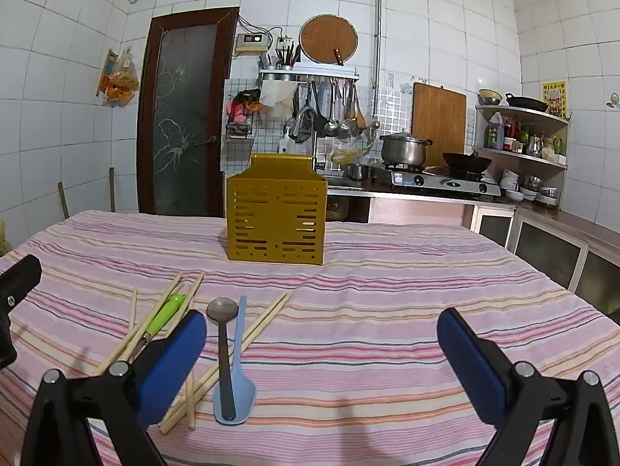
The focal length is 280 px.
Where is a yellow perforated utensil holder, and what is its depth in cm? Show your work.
Pixel: (277, 201)
Endpoints: (227, 205), (325, 210)
Size in pixels = √((325 - 227)² + (210 - 205)²) = 98 px
Actual size ≈ 14.9 cm
Distance = focal length · actual size / size in pixels = 280 · 14.9 / 98 = 42.6 cm
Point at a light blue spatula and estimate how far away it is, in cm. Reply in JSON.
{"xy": [244, 390], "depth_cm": 18.5}
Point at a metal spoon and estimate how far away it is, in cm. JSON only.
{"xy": [222, 310], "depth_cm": 28.1}
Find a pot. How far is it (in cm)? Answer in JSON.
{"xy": [401, 147], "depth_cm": 134.9}
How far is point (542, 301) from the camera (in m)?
0.303
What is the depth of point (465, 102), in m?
1.671
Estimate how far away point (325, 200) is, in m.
0.417
